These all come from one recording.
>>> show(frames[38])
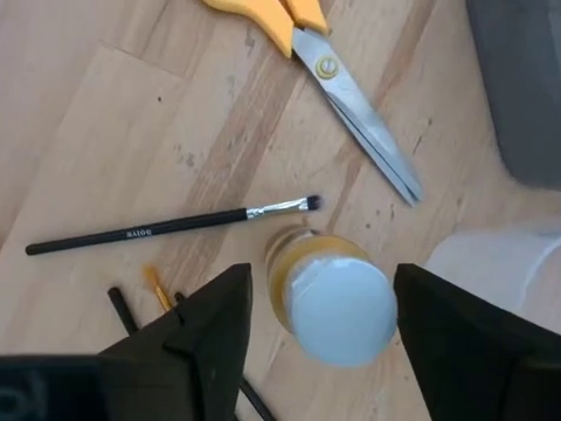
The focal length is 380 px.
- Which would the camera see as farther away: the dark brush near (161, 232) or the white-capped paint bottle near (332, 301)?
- Probably the dark brush.
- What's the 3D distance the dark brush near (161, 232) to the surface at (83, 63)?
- roughly 8.8 centimetres
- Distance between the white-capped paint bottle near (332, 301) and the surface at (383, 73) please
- Around 14.2 centimetres.
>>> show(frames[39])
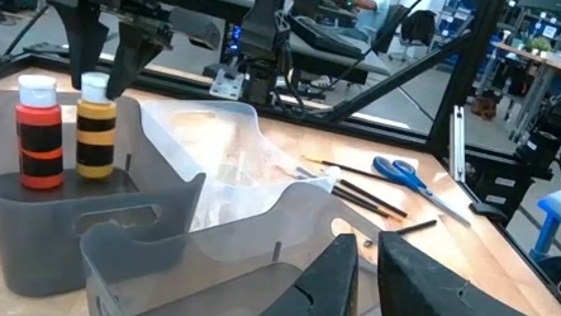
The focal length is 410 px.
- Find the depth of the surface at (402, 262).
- It's roughly 8.2 centimetres from the lens.
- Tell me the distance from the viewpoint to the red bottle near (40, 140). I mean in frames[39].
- Around 39.7 centimetres.
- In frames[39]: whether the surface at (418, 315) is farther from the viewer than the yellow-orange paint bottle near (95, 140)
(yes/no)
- No.
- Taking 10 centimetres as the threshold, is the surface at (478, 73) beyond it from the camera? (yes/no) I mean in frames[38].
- Yes.
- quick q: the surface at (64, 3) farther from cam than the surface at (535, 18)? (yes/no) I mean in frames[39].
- No.
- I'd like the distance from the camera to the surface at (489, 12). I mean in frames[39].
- 73.8 centimetres, roughly.
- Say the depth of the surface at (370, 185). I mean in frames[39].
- 62.7 centimetres or so.
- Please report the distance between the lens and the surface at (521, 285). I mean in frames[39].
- The depth is 45.4 centimetres.
